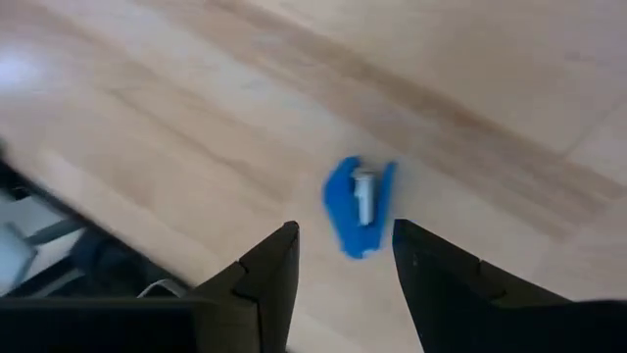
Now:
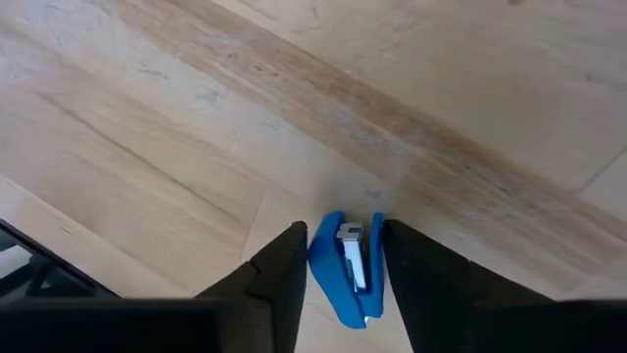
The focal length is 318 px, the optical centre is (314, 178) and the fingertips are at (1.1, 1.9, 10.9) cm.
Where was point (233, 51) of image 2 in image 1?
[275, 47]
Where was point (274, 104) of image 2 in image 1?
[308, 89]
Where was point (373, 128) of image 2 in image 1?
[392, 107]
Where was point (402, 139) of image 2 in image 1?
[416, 115]
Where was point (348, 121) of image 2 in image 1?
[371, 101]
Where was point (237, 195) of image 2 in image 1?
[274, 169]
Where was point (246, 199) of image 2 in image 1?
[282, 173]
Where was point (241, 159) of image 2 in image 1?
[278, 137]
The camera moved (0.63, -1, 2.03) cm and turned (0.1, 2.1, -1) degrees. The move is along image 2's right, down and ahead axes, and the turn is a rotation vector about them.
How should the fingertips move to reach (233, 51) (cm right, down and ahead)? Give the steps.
In image 1: (275, 47)
Lens distortion: small
Corrected for the turn = (275, 47) rotated by (-0.1, -2.1, 1) degrees = (265, 46)
Shift in x = 265 - 233 = 32 px
Pixels from centre = 265 - 314 = -49 px
Depth = (focal length * move right - pixels from centre * move ahead) / shift = (318 * 0.63 - (-49) * 2.03) / 32 = (200.34 - (-99.47)) / 32 = 299.81 / 32 = 9.4 cm
Right of the camera = (x - centre x) * depth / focal length = (233 - 314) * 9.4 / 318 = -2.4 cm
Down from the camera = (y - centre y) * depth / focal length = (51 - 178) * 9.4 / 318 = -3.8 cm
Offset = (right, down, depth) - fingertips = (-2.4, -3.8, 9.4) - (1.1, 1.9, 10.9) = (-3.5, -5.7, -1.5) cm
Between the fingers? no
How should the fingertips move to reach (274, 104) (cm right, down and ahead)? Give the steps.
In image 1: (308, 89)
Lens distortion: small
Corrected for the turn = (308, 89) rotated by (-0.1, -2.1, 1) degrees = (298, 89)
Shift in x = 298 - 274 = 24 px
Pixels from centre = 298 - 314 = -16 px
Depth = (focal length * move right - pixels from centre * move ahead) / shift = (318 * 0.63 - (-16) * 2.03) / 24 = (200.34 - (-32.48)) / 24 = 232.82 / 24 = 9.7 cm
Right of the camera = (x - centre x) * depth / focal length = (274 - 314) * 9.7 / 318 = -1.2 cm
Down from the camera = (y - centre y) * depth / focal length = (104 - 178) * 9.7 / 318 = -2.3 cm
Offset = (right, down, depth) - fingertips = (-1.2, -2.3, 9.7) - (1.1, 1.9, 10.9) = (-2.3, -4.2, -1.2) cm
Between the fingers? no
